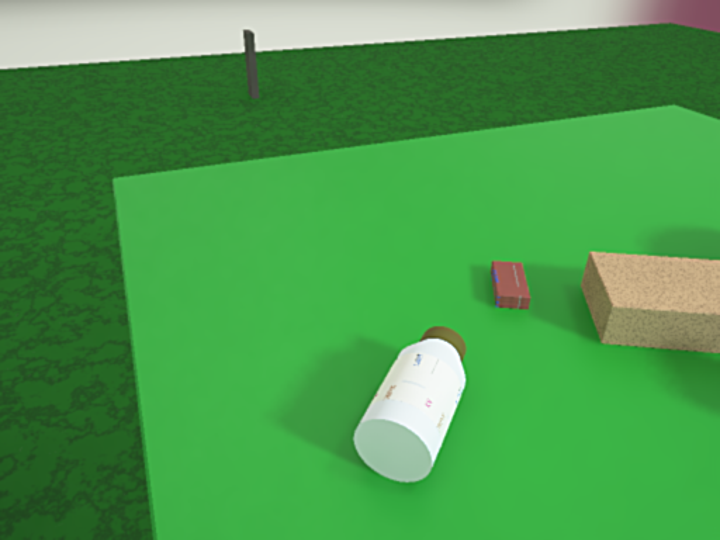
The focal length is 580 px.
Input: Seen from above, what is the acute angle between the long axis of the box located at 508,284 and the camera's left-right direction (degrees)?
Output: around 84 deg
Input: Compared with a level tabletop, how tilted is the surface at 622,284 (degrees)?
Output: around 0 deg
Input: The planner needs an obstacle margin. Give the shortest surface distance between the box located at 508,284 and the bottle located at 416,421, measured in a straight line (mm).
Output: around 88 mm
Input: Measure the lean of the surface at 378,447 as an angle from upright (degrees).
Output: around 0 deg
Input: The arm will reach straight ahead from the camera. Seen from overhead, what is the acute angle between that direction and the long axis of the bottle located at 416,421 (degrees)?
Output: around 23 deg
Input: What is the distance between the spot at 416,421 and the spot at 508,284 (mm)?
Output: around 197 mm
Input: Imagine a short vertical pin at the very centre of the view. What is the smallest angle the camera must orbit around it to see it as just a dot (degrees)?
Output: around 58 deg
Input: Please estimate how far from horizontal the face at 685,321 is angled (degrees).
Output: around 90 deg
